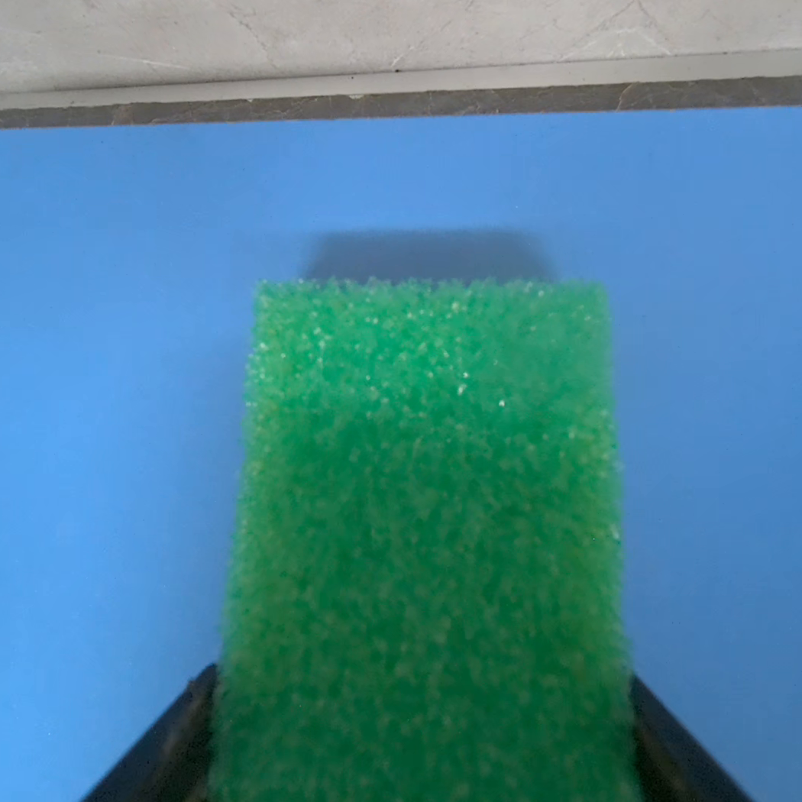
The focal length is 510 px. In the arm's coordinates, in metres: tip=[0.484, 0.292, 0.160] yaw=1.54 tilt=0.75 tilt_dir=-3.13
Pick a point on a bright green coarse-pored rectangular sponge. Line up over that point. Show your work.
Bright green coarse-pored rectangular sponge: at (427, 716)
Spot straight below the gripper: (411, 688)
Offset right in the picture ≈ 0.003 m
Offset up in the picture ≈ -0.001 m
Picture right, in the arm's axes = (cos(yaw), sin(yaw)) = (cos(1.54), sin(1.54)) = (0.031, 1.000)
Picture up, in the arm's axes = (-sin(yaw), cos(yaw)) = (-1.000, 0.031)
Move = offset right × picture right + offset up × picture up = 0.003 × (0.031, 1.000) + (-0.001) × (-1.000, 0.031) = (0.001, 0.003) m
Target = tip + move = (0.484, 0.292) + (0.001, 0.003) = (0.485, 0.295) m
Length of the move = √(0.001² + 0.003²) = 0.003 m
Lined up before the move (within 0.02 m)? 0.003 < 0.02, so yes
